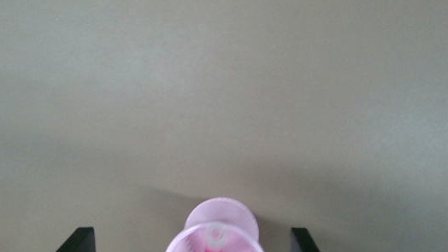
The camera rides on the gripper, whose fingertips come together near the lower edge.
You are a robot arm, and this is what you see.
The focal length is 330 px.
**Give the along-axis distance from the fingertip plane to the pink marker at [215, 230]. Answer in inches.**
4.1

**Is my end effector aligned on the pink marker at [215, 230] inside 0.6 in? Return a boolean.**
false

